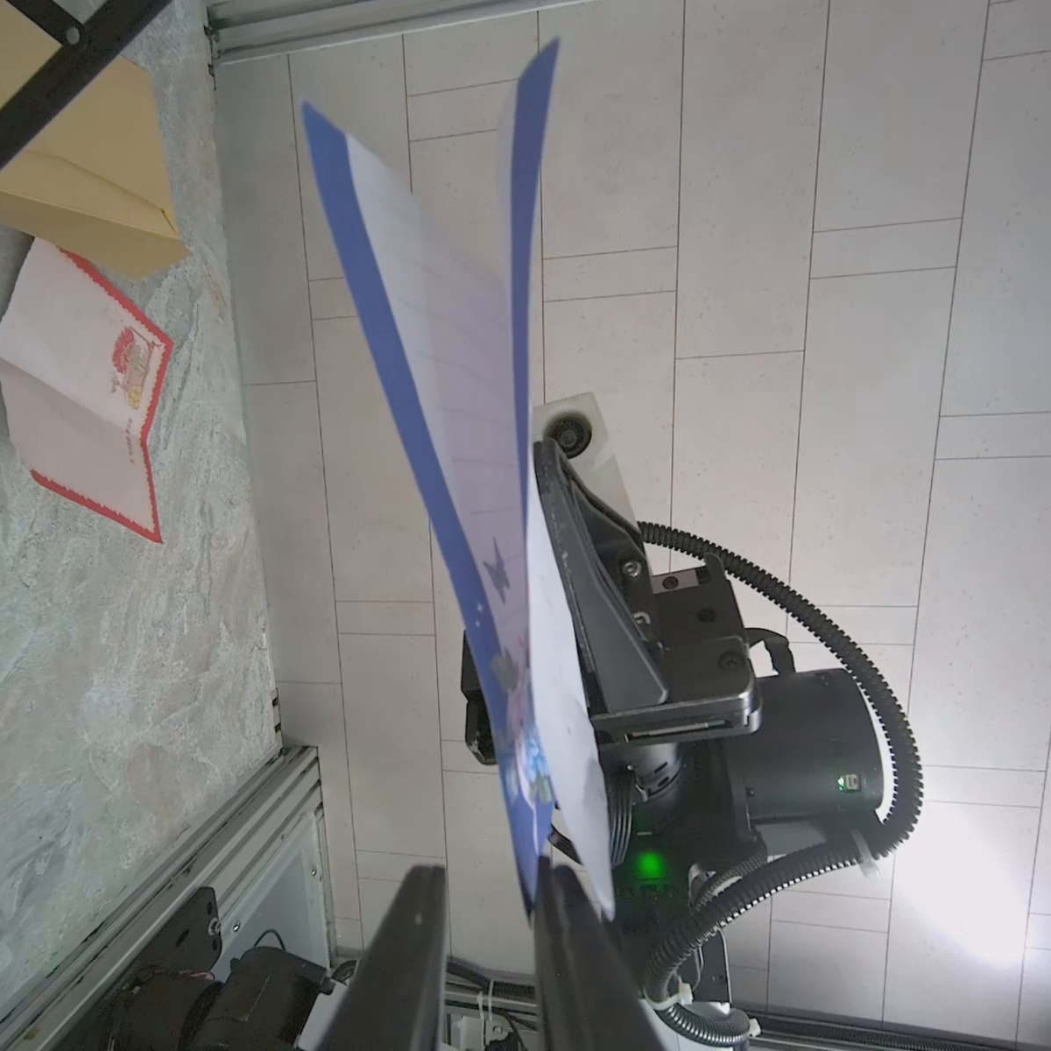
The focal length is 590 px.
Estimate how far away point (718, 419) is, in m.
0.571
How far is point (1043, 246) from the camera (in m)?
0.496
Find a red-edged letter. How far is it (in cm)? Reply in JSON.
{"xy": [88, 391], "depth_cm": 40.6}
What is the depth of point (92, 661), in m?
0.412
